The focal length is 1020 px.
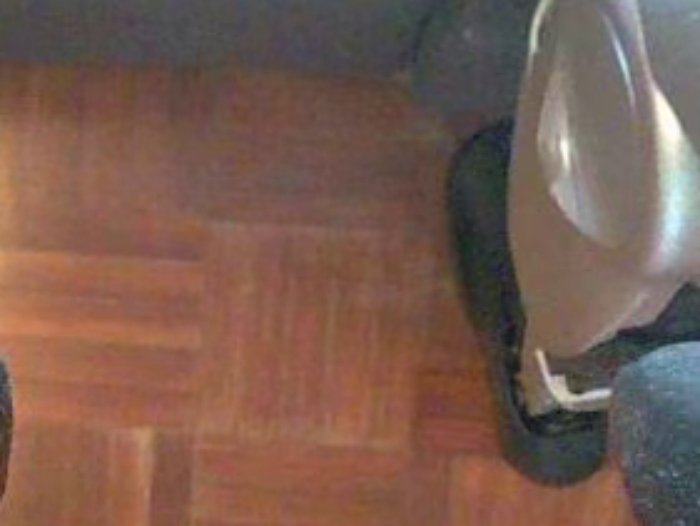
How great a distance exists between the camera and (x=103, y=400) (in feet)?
2.08

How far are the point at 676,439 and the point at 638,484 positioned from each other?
0.01 meters

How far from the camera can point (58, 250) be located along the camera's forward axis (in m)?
0.63

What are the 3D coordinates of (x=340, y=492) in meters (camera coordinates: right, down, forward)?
(-0.008, 0.147, 0.641)

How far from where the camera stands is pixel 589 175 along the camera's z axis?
0.768 feet

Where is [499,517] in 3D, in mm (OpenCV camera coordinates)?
(93, 162, 646)

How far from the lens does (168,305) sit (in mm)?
632

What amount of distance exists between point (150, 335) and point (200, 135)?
0.424ft

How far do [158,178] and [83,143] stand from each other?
52mm

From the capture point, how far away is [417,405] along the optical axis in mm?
641

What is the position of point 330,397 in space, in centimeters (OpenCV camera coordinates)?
(-1.5, 8.5, 63.8)

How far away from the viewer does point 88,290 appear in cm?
63.0

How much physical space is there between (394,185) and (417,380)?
122mm

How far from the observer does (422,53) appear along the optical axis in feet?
1.38

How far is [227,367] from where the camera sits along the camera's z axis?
2.080 ft

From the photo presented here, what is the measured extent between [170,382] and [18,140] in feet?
0.59

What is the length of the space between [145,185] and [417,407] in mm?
221

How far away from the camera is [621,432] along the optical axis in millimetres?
106
